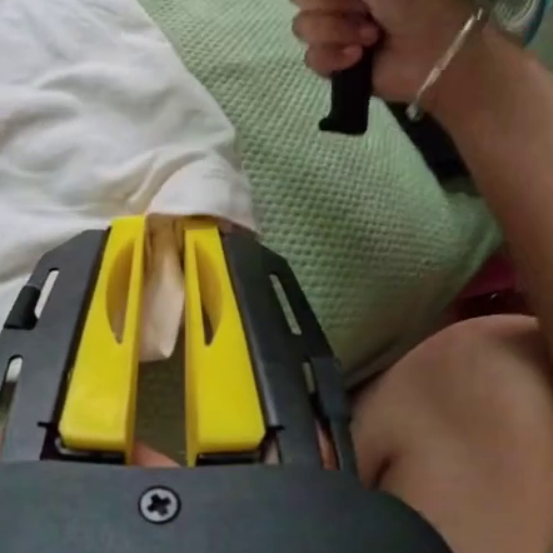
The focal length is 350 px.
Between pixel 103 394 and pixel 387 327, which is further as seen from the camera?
pixel 387 327

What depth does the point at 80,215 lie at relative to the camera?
0.463 feet

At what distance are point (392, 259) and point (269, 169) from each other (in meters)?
0.112

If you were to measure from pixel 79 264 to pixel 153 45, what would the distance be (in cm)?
19.0

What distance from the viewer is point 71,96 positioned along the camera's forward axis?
157 millimetres

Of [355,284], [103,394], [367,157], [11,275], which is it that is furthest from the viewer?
[367,157]

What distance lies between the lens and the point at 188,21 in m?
0.231

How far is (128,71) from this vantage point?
7.07 inches

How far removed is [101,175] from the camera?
0.488 ft

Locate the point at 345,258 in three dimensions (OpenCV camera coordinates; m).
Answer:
(0.046, -0.011, 0.233)

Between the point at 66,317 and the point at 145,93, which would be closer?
the point at 66,317

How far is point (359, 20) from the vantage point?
14.6 cm

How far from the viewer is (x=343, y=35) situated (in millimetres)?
149

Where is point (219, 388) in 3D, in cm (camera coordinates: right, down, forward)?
(-1.1, 2.4, 7.4)

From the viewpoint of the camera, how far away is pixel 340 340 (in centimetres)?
23.4

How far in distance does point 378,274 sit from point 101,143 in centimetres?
19.7

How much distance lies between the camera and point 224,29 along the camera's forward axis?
0.808 ft

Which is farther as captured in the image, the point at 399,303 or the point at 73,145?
the point at 399,303

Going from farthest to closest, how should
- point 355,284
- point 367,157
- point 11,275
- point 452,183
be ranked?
point 452,183
point 367,157
point 355,284
point 11,275

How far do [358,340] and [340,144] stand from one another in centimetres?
14.4

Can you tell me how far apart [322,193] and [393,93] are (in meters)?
0.083

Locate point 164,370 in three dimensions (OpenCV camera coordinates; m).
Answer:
(-0.052, 0.047, 0.162)

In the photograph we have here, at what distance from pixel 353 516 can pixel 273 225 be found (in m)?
0.170
